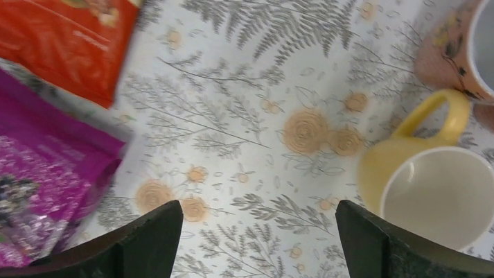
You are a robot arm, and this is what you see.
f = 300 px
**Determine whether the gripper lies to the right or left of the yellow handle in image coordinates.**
left

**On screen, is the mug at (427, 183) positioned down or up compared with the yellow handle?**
down

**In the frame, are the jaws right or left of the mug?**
left

